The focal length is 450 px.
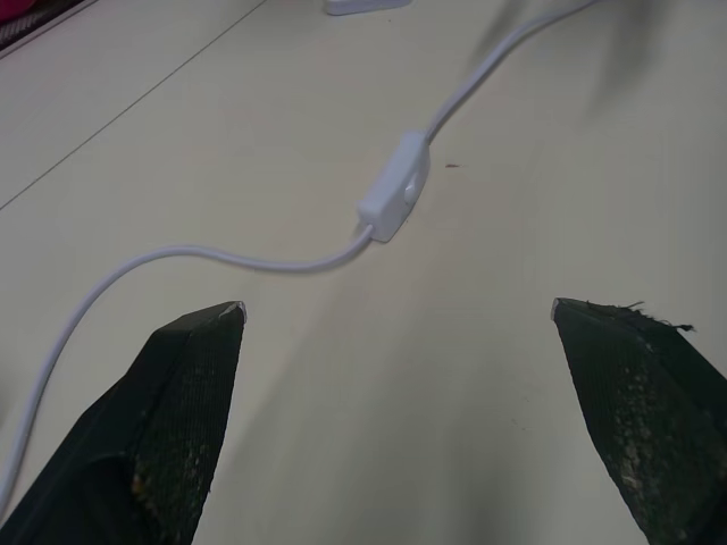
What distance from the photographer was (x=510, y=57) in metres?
0.285

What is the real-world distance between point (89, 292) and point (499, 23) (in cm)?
31.0

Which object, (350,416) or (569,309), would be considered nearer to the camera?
(569,309)

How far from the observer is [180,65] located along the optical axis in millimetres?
347

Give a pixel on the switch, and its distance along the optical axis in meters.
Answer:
(394,185), 0.213 meters

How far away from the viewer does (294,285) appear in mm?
214

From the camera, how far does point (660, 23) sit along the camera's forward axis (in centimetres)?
28.6

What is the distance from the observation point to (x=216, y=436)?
0.270ft

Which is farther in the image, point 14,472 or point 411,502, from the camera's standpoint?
point 14,472

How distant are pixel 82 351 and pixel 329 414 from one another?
128 millimetres

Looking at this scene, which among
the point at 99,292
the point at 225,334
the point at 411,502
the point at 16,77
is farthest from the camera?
the point at 16,77

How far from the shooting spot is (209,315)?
8.7 centimetres

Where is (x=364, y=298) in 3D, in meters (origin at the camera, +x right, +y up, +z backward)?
(0.000, -0.011, -0.205)

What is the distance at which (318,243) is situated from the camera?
0.226m

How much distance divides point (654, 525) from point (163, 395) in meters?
0.077

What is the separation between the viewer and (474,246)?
0.212 metres

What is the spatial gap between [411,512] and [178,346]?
11.2 centimetres

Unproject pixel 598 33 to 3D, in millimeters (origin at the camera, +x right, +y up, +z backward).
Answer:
(153, 157, -288)
